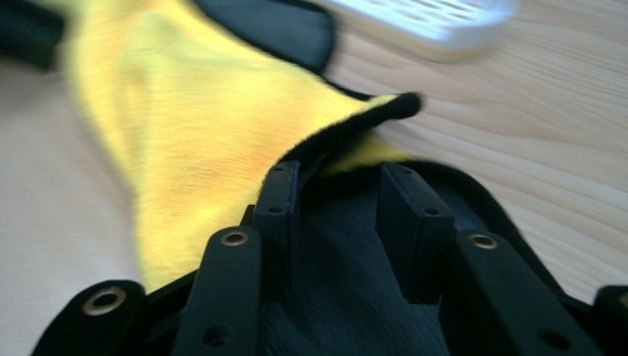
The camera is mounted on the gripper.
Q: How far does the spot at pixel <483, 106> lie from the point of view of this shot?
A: Approximately 17.7 centimetres.
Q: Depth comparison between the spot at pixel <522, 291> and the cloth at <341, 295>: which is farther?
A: The cloth at <341, 295> is deeper.
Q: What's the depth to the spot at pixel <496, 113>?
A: That's 17.4 centimetres.
